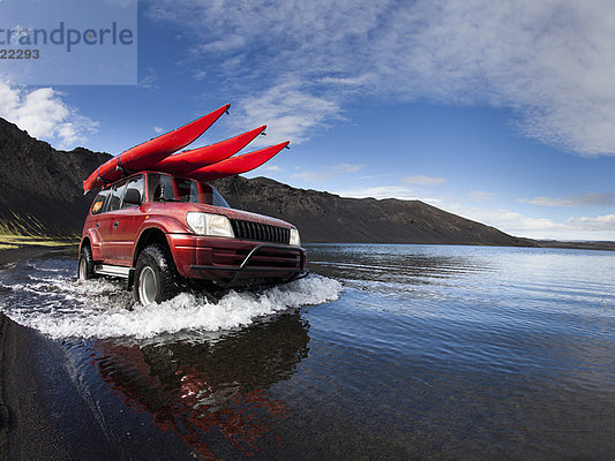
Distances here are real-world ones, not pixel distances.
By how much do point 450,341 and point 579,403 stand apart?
5.57 feet

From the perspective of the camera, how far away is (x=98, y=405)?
2304 mm

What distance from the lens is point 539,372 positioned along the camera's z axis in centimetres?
325

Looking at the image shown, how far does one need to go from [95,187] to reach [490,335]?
10339 millimetres

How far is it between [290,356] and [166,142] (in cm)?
481

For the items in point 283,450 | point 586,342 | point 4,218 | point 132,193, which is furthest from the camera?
point 4,218

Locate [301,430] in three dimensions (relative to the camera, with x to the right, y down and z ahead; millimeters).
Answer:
(-33, 1167, 2019)

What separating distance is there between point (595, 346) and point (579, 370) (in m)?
1.37

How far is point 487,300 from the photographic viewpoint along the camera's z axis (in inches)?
315

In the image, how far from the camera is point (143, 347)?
11.8ft

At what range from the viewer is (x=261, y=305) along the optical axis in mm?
5550

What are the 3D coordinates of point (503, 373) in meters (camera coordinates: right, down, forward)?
(1.80, 1.32, 3.18)

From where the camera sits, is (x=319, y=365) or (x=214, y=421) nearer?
(x=214, y=421)

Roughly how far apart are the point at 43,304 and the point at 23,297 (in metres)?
0.88

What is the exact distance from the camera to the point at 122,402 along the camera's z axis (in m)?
2.34

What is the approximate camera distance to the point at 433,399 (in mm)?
2522

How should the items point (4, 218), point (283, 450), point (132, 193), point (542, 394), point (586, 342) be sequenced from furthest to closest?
point (4, 218) > point (132, 193) > point (586, 342) > point (542, 394) > point (283, 450)

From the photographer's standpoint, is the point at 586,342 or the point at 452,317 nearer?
the point at 586,342

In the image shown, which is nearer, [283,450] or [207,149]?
[283,450]

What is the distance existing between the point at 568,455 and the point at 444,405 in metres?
0.72

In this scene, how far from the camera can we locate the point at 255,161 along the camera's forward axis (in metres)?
7.66

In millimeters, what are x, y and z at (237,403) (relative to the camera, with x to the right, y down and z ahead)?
(-479, 1182, 2360)

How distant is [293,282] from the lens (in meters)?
7.01
